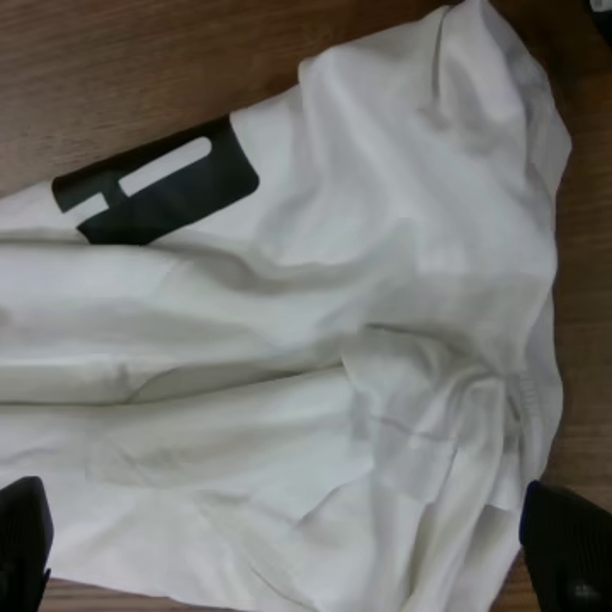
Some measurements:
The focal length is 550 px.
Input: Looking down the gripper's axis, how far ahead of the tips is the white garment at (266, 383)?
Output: I'd say 11.6 cm.
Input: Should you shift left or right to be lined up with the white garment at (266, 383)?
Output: Left for the white garment at (266, 383).
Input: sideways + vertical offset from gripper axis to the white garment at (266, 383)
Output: Go 1.3 cm to the left and 4.9 cm down.
